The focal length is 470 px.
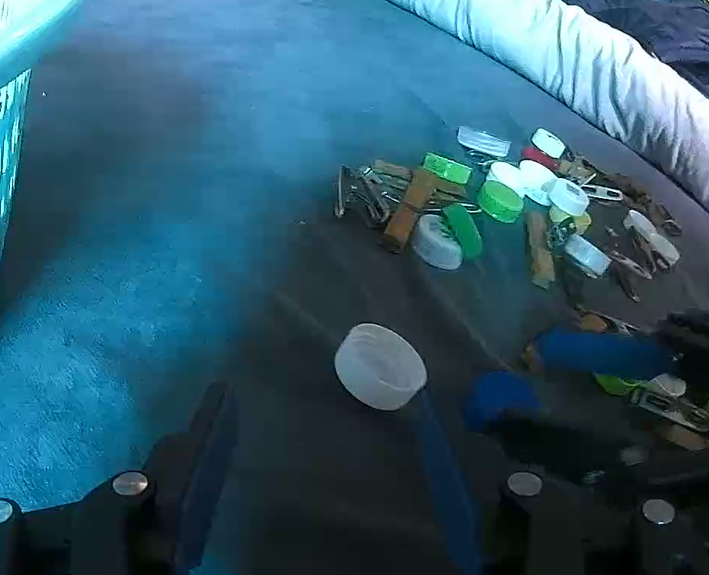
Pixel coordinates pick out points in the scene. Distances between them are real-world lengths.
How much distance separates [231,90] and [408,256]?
192 millimetres

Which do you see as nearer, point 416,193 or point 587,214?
point 416,193

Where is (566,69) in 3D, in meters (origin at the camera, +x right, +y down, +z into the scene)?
(0.261, -0.259, 0.480)

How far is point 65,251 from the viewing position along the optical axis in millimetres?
171

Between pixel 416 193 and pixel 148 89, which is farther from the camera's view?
pixel 148 89

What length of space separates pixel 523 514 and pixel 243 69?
0.370m

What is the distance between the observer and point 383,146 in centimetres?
30.0

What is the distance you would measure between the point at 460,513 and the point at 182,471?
5.1 cm

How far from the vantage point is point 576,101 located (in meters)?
0.490

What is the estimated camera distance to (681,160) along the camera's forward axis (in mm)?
413

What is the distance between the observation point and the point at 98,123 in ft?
0.807

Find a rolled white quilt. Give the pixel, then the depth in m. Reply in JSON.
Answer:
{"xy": [554, 38], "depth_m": 0.477}

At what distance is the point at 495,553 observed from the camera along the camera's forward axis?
0.213 feet

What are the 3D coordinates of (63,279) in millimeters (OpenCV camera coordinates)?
(-116, -2, 161)

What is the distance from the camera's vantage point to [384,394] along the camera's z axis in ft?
0.516

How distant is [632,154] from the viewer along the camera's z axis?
0.463 meters

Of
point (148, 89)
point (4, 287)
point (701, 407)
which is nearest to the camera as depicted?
point (4, 287)

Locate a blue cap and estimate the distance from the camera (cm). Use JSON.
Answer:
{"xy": [501, 397], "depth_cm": 16.8}

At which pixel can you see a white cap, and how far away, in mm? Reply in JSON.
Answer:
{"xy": [380, 365], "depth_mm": 161}

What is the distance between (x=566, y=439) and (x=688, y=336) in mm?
81
